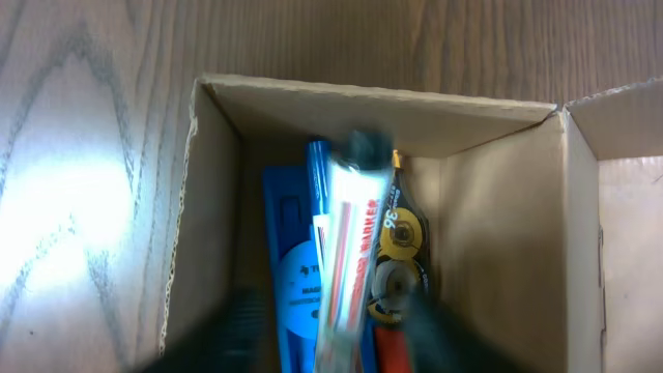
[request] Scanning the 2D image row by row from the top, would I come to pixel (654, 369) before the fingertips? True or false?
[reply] False
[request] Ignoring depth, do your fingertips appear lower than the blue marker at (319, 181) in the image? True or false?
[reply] True
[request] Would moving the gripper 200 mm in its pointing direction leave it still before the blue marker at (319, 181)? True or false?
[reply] False
